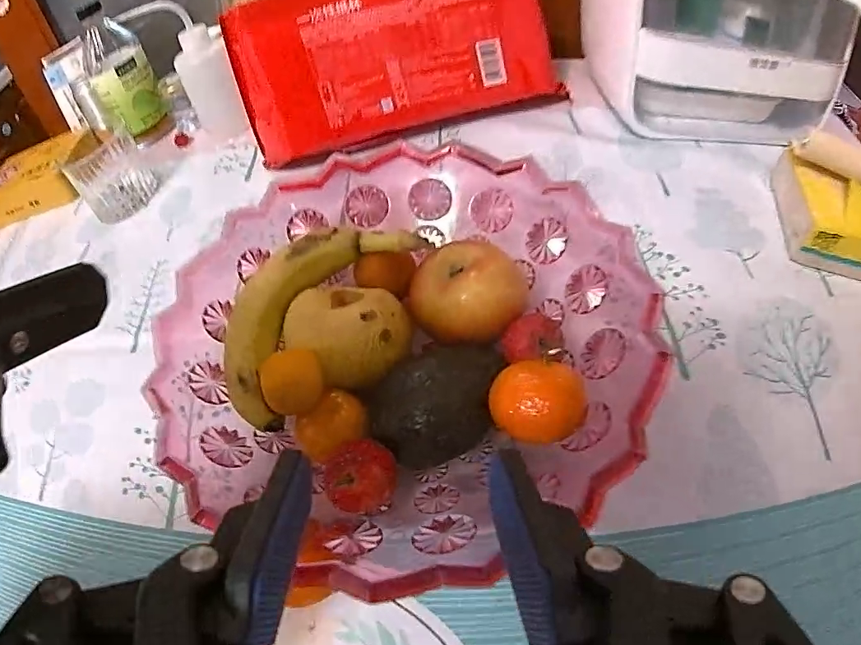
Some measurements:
Operator: Name the smaller of the two real objects: the orange located at x=536, y=398 or the red package located at x=381, y=49.
Robot: The orange.
Operator: Which way in the image, up or down, should the robot move the red package located at x=381, y=49 to put it at the orange located at x=536, y=398?
Robot: Down.
Operator: Which horizontal direction does the orange located at x=536, y=398 take toward the red package located at x=381, y=49 in this image, right or left?
Robot: Left.
Operator: Which way, closer to the camera or farther from it, must the red package located at x=381, y=49 be carried to arrive at the orange located at x=536, y=398?
Robot: Closer.
